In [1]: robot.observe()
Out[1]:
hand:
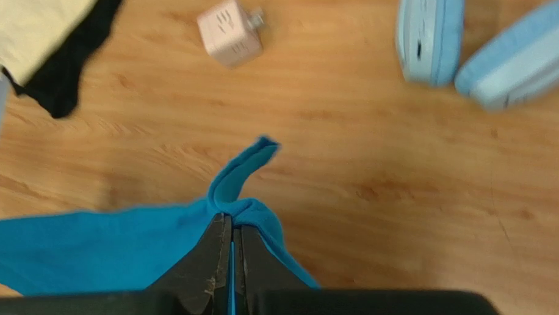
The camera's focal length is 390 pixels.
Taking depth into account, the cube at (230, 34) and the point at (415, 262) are 13.2 inches apart.
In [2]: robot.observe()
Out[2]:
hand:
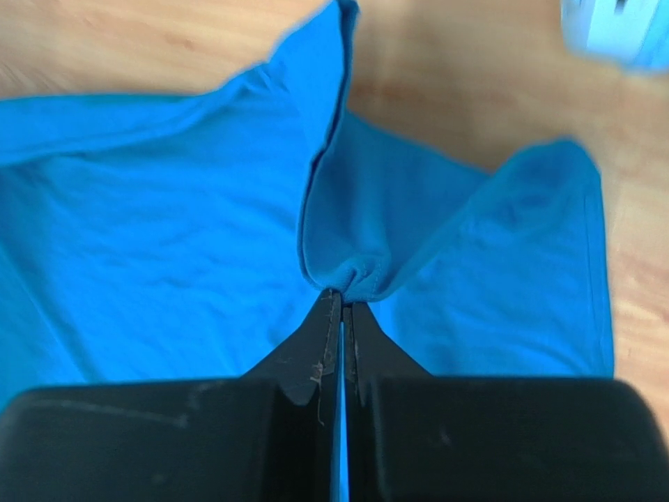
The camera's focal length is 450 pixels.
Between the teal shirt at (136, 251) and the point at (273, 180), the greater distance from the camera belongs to the teal shirt at (136, 251).
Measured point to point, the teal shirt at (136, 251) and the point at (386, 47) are 9.8 inches apart.
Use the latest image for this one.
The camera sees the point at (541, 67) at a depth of 9.1 inches.
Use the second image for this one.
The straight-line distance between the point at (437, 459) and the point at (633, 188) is 10.0 inches.
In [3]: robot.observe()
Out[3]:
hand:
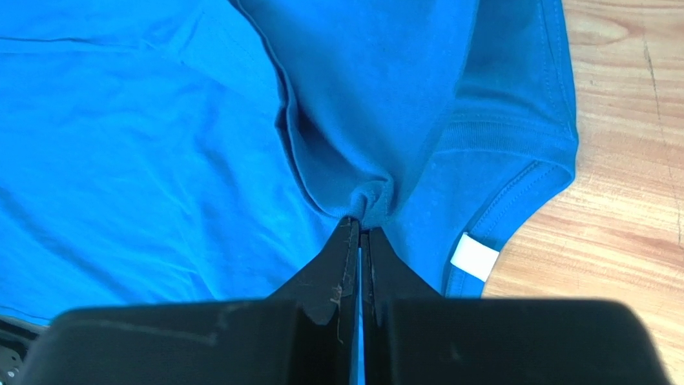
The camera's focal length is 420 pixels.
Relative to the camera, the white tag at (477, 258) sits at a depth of 9.9 inches.
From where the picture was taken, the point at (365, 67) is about 8.1 inches away.
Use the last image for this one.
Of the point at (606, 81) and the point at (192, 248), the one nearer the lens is the point at (606, 81).
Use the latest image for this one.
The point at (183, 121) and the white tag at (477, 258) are 8.3 inches apart.
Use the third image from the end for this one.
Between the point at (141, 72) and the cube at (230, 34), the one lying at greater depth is the point at (141, 72).
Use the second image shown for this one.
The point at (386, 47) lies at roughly 10.2 inches from the camera.
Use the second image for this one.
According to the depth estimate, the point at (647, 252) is 9.2 inches from the camera.
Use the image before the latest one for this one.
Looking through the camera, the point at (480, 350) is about 10.8 inches away.
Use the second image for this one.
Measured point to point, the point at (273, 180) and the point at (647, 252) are 8.9 inches apart.
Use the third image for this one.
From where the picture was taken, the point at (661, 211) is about 8.4 inches away.
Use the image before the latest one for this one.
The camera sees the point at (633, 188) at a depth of 9.0 inches.
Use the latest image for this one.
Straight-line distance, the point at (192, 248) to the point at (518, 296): 9.5 inches.
